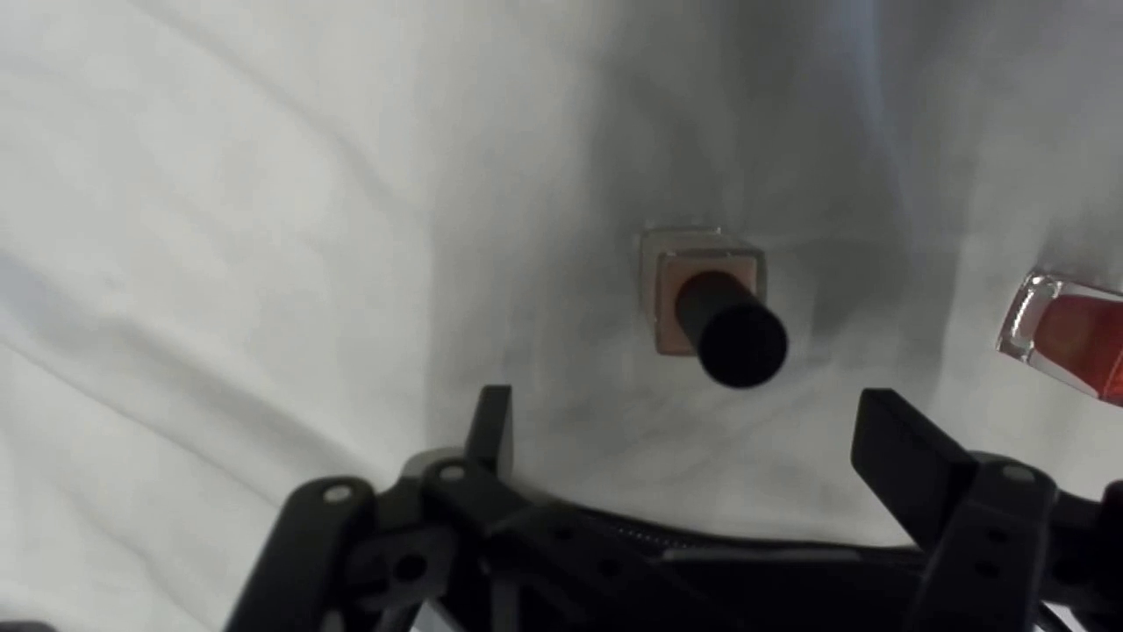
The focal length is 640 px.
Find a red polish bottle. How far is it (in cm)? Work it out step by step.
Position in the image: (1075, 338)
Edge pixels: (1057, 379), (1088, 285)
Span in pixels = √((1088 - 1057)² + (379 - 285)²) = 99 px
Actual span ≈ 2.8 cm
Depth = focal length × actual span / span in pixels = 640 × 2.8 / 99 = 18.1 cm
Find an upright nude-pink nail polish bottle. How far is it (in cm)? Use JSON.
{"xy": [671, 307], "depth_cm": 15.5}
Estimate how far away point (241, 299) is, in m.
0.205
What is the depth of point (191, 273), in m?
0.203
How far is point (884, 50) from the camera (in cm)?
17.8
